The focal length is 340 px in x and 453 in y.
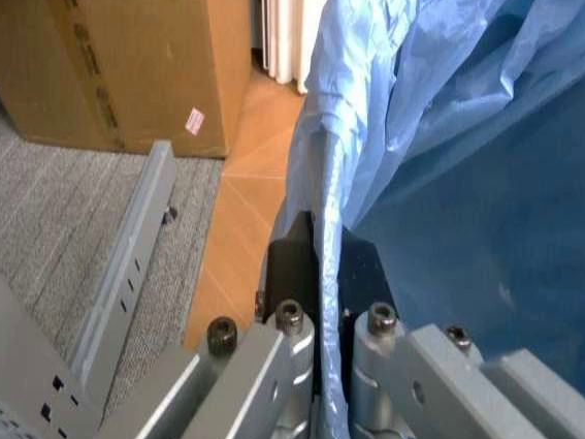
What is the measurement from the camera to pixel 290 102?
3.079 feet

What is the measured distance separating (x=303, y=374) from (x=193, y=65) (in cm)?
66.3

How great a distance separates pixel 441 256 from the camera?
0.804 feet

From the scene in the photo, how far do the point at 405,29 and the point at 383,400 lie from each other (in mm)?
101

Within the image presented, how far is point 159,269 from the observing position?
617mm

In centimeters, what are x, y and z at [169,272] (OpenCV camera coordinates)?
(-22.8, 7.3, 61.4)

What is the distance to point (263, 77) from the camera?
1.007m

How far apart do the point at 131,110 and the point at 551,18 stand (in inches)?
29.47

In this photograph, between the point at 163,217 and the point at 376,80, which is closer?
the point at 376,80

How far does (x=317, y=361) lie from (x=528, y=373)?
51 millimetres

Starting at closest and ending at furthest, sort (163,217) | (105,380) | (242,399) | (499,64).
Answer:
(242,399), (499,64), (105,380), (163,217)

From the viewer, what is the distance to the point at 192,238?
2.163 feet

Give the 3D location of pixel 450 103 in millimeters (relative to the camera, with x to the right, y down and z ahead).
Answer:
(81, -44, 172)

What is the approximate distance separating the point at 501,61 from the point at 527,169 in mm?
61

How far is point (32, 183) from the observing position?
723mm

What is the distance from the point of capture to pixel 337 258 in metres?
0.095

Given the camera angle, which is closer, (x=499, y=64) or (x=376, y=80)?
(x=376, y=80)

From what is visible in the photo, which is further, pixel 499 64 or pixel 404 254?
pixel 404 254

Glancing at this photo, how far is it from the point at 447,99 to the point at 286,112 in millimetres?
765

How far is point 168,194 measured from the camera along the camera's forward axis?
0.656m

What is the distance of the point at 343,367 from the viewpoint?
0.097m

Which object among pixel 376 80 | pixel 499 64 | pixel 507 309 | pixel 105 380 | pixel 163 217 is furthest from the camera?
pixel 163 217

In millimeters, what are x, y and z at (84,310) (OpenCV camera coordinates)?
(-356, 116, 559)
